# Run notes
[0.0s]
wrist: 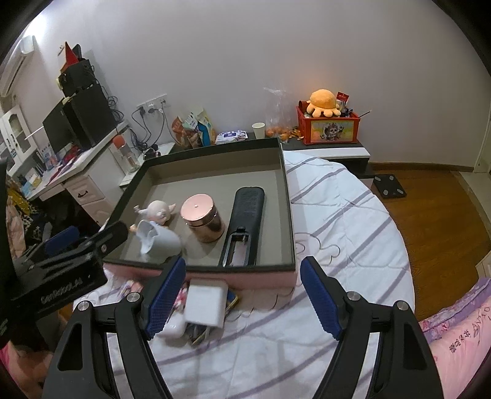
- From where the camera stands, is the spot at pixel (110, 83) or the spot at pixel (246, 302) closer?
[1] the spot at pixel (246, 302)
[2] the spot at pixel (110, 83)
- [1] the spot at pixel (246, 302)
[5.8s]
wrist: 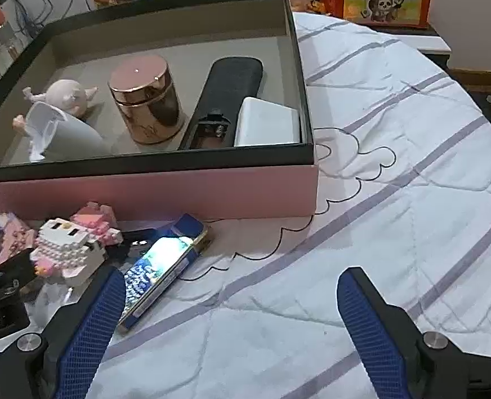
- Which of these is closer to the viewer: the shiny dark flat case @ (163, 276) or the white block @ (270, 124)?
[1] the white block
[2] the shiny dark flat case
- [2] the shiny dark flat case
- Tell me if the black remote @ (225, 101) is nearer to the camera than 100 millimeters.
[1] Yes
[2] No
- [2] No
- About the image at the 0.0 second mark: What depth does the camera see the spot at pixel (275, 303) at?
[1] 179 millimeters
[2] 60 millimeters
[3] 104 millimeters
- [1] 179 millimeters
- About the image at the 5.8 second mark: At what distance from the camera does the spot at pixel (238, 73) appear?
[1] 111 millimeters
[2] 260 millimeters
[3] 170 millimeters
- [2] 260 millimeters
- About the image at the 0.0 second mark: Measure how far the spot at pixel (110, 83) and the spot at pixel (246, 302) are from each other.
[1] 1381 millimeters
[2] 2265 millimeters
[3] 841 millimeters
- [1] 1381 millimeters
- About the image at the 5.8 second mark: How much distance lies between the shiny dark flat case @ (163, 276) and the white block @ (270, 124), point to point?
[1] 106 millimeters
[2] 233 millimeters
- [1] 106 millimeters
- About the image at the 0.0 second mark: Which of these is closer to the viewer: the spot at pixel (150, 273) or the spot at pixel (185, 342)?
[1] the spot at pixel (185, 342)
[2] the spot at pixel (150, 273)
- [1] the spot at pixel (185, 342)
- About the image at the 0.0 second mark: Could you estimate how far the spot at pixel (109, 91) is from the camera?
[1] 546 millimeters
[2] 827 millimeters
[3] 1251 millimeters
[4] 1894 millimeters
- [2] 827 millimeters
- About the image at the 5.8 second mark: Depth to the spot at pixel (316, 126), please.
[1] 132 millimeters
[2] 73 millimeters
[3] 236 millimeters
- [3] 236 millimeters
